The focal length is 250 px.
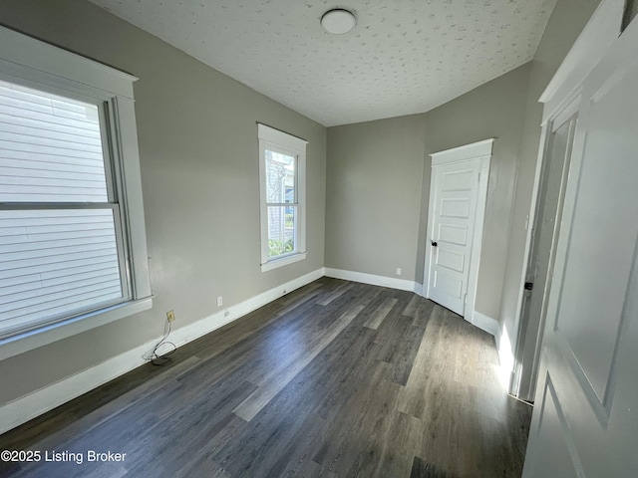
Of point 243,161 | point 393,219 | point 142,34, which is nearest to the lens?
point 142,34

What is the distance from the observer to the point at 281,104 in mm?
3432

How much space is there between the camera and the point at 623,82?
609 millimetres

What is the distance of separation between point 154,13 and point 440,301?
13.8 feet

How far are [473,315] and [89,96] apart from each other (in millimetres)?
4130

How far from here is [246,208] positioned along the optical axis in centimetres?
305

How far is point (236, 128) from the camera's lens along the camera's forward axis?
9.26 ft

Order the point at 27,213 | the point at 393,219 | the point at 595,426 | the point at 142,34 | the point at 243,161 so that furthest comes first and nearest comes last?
the point at 393,219
the point at 243,161
the point at 142,34
the point at 27,213
the point at 595,426

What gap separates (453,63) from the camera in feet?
7.87

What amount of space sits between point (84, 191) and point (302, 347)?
2.18 m

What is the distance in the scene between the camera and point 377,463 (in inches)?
54.7

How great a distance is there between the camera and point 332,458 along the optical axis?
4.63 ft

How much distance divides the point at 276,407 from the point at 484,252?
2.68 meters

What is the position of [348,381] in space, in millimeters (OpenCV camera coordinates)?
(237, 1152, 2023)

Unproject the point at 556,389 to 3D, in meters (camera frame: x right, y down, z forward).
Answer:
(0.81, 0.51, 0.85)

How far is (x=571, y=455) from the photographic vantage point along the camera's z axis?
0.69 meters

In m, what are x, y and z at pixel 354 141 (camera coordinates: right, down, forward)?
(0.61, -1.67, 4.31)

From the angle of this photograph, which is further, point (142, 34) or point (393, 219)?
point (393, 219)

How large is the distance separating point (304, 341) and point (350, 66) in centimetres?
279

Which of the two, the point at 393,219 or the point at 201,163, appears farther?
the point at 393,219

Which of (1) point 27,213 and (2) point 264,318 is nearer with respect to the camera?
(1) point 27,213

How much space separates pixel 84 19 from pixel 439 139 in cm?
371

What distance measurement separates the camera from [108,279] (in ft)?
6.44
